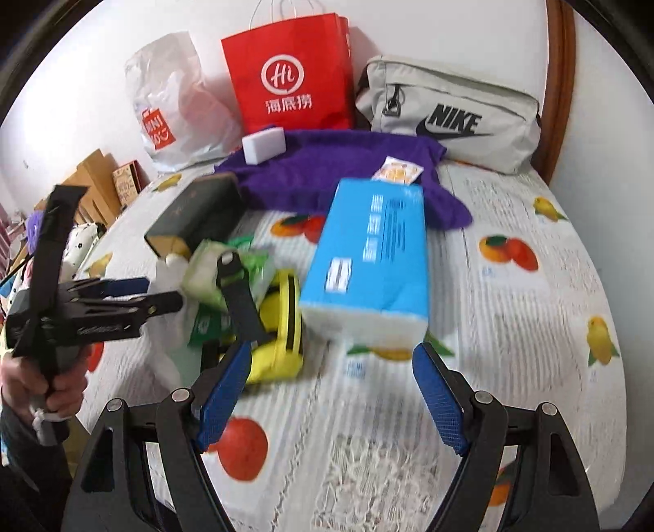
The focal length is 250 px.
Give the pixel coordinates of a red paper bag.
Answer: (290, 74)
How far does the camera sit from the grey Nike bag? Measure in cm. No need to be exact.
Answer: 32 cm
